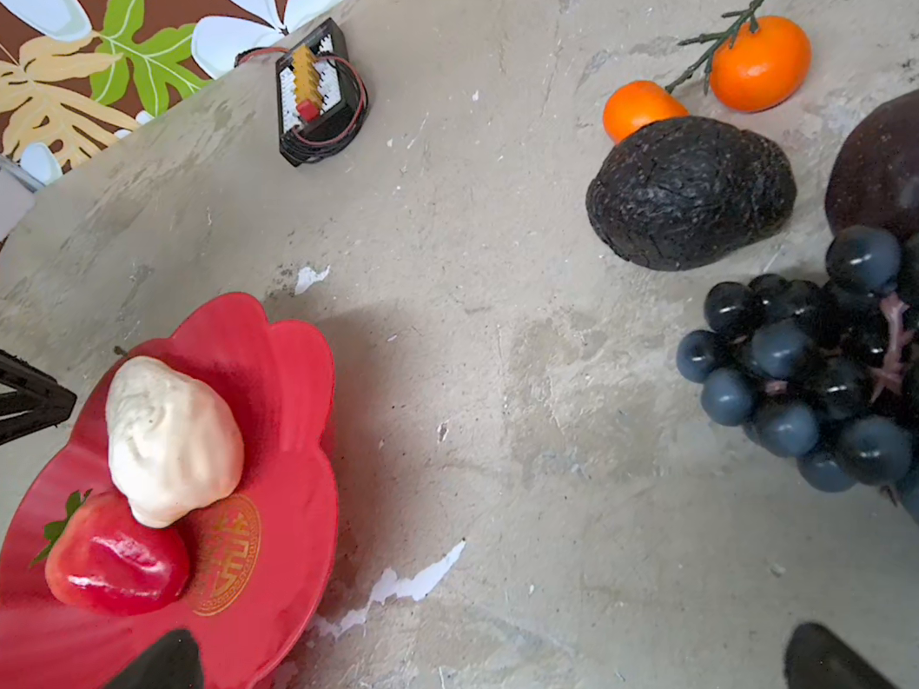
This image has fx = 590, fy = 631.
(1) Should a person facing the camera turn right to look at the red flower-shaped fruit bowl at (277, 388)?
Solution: yes
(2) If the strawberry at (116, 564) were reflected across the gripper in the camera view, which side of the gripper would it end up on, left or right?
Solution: right
